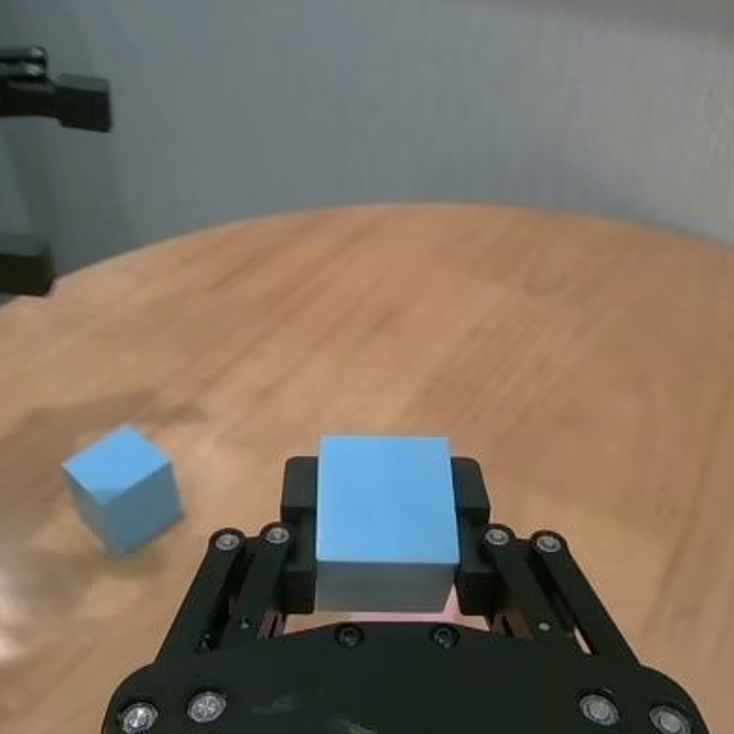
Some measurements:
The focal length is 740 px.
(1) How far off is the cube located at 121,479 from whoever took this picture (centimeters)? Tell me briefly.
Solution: The cube located at 121,479 appears at a camera distance of 27.1 centimeters.
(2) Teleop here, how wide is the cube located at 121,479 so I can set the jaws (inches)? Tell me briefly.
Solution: For the cube located at 121,479, the width is 1.5 inches.
